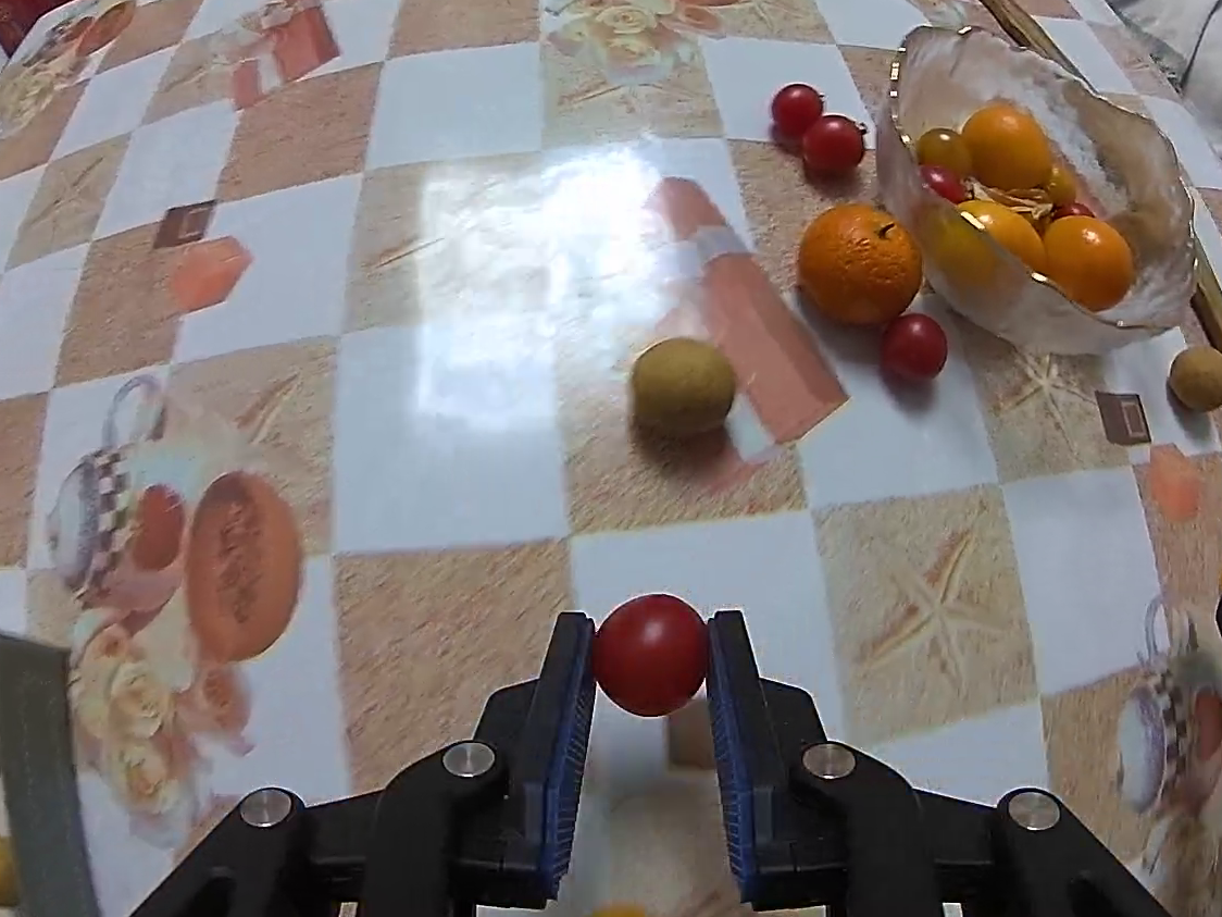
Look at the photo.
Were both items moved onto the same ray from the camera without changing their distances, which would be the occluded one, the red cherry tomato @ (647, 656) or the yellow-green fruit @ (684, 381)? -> The yellow-green fruit
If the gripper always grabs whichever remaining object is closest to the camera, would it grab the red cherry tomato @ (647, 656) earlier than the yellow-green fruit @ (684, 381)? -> Yes
